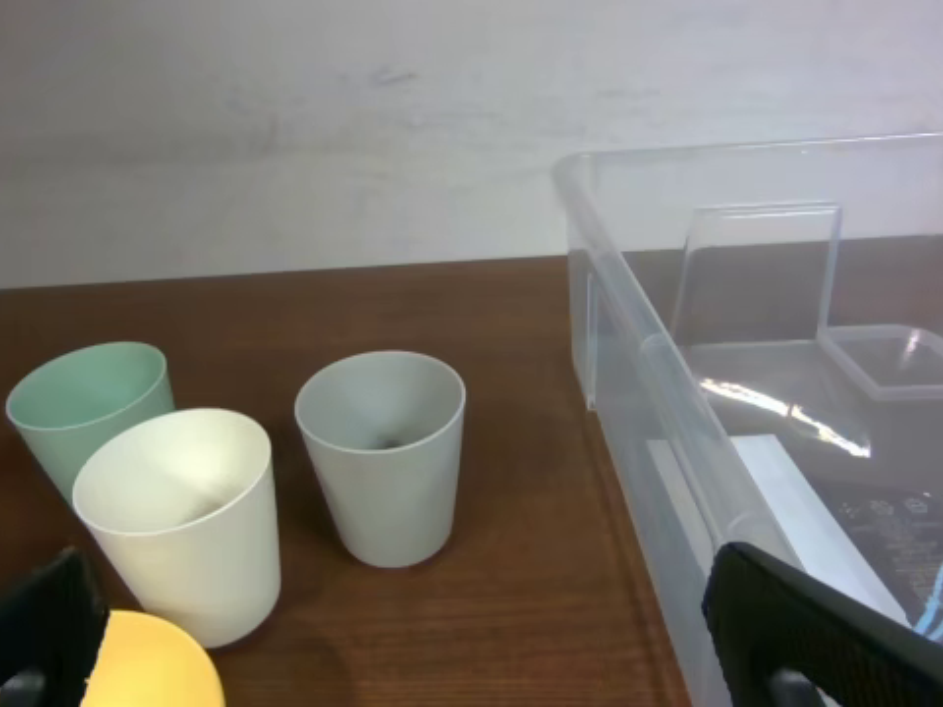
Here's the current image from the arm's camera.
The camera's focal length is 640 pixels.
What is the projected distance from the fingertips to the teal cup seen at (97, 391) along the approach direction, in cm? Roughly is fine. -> 24
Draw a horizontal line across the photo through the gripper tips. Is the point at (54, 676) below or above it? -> Below.
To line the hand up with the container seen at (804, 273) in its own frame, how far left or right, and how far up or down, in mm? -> right by 264, down by 66
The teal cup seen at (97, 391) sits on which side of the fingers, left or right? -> left
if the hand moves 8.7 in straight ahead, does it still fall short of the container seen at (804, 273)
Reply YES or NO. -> YES.
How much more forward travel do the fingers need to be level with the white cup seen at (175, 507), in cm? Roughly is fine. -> 17
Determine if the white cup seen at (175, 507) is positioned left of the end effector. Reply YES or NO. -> YES.
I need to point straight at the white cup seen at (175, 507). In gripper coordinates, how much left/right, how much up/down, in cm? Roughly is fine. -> left by 11, down by 13
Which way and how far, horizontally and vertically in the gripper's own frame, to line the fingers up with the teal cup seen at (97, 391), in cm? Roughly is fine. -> left by 17, down by 10
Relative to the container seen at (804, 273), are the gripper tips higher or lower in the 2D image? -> Lower.
